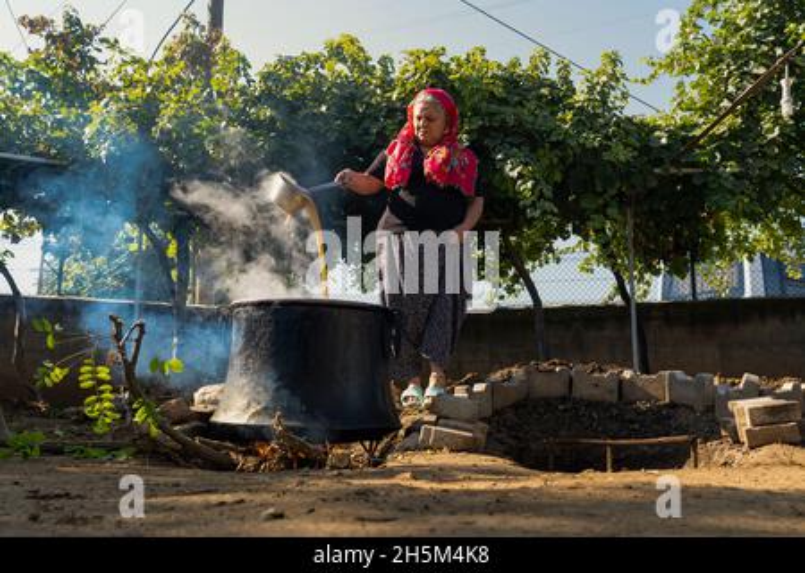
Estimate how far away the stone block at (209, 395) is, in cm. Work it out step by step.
Endpoints: (192, 397), (221, 397)
True span ≈ 19.6 cm
Apparent span = 221 − 192 = 29 px
Focal length ≈ 800 px
Distance = focal length × true span ÷ apparent span = 800 × 19.6 ÷ 29 = 540.7 cm
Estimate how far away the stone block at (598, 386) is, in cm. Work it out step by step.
Endpoints: (571, 381), (619, 388)
True span ≈ 32.4 cm
Apparent span = √((619 − 571)² + (388 − 381)²) = 49 px
Distance = focal length × true span ÷ apparent span = 800 × 32.4 ÷ 49 = 529.0 cm
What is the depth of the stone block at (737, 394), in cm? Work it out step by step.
Endpoints: (715, 395), (759, 395)
True span ≈ 28.1 cm
Apparent span = 759 − 715 = 44 px
Distance = focal length × true span ÷ apparent span = 800 × 28.1 ÷ 44 = 510.9 cm
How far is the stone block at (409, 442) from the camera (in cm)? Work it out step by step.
Endpoints: (397, 445), (419, 445)
True span ≈ 11.7 cm
Apparent span = 419 − 397 = 22 px
Distance = focal length × true span ÷ apparent span = 800 × 11.7 ÷ 22 = 425.5 cm
